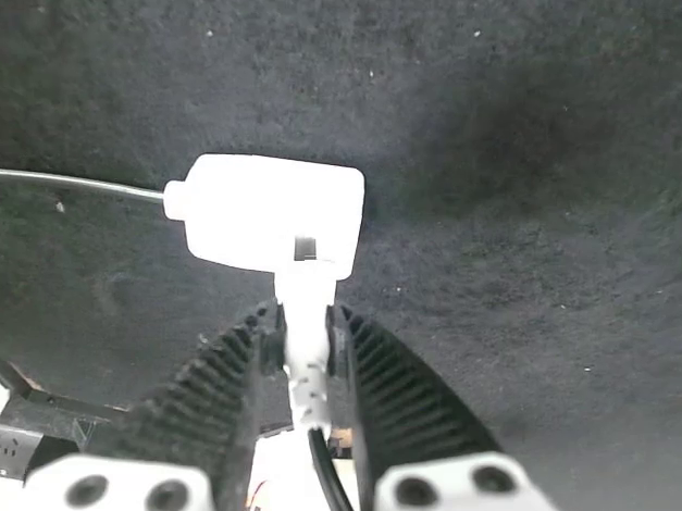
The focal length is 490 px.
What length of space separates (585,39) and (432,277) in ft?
0.281

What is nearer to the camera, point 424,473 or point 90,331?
point 424,473

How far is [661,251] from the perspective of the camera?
0.534ft

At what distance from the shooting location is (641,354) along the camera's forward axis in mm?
201

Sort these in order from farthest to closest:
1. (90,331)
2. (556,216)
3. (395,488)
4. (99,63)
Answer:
(90,331)
(556,216)
(99,63)
(395,488)

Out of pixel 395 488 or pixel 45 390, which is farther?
pixel 45 390

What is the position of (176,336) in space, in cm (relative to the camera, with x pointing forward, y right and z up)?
(20.2, -6.7, -3.3)

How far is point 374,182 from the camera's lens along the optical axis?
146 millimetres

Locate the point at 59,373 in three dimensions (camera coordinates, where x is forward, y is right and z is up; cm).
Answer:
(22.5, -12.8, -5.4)

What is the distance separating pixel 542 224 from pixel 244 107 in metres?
0.097

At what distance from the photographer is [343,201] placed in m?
0.135

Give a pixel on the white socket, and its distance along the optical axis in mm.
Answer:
(269, 209), 136 mm

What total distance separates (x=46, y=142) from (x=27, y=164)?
12 millimetres

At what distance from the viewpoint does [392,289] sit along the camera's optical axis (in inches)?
7.05

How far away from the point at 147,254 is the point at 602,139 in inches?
5.73

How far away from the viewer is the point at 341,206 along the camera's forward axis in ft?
0.443

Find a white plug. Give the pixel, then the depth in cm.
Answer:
(308, 366), 12.1 cm

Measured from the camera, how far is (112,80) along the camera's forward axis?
0.127 m

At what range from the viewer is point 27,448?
10.38 inches

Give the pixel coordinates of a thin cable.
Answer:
(79, 184)
